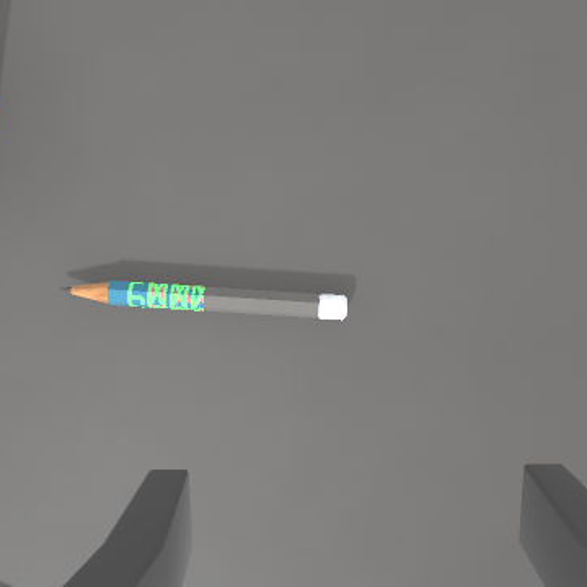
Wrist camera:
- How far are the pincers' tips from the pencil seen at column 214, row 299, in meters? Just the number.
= 0.107
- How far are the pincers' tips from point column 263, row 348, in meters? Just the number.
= 0.110
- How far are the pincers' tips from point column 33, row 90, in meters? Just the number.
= 0.161
